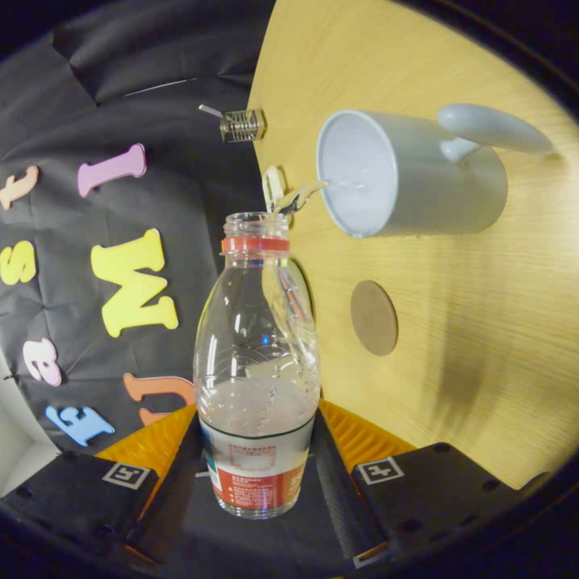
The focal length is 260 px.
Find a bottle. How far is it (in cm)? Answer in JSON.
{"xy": [257, 362], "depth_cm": 10.2}
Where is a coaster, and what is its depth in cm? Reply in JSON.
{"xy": [375, 318], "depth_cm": 33.8}
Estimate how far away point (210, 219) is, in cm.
75.3
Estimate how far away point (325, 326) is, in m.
0.528
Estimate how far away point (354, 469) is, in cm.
6.8
